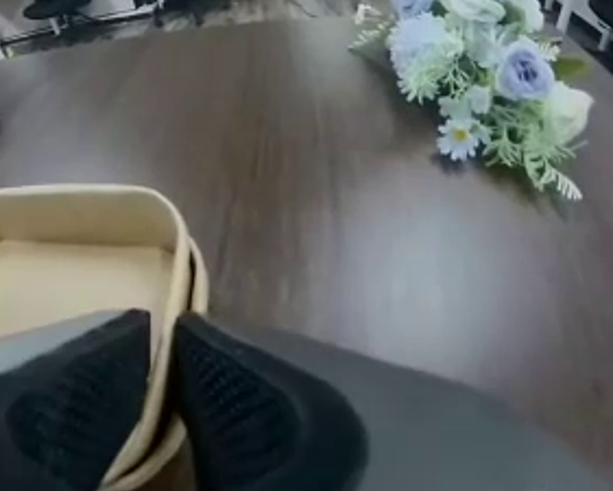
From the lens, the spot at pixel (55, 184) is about 21.1cm away.
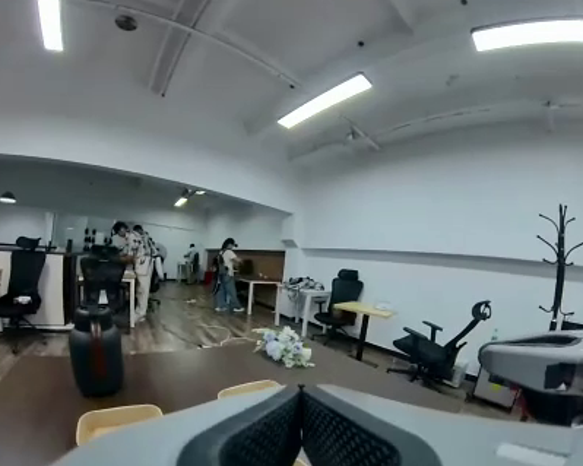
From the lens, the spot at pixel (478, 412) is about 114.9cm away.
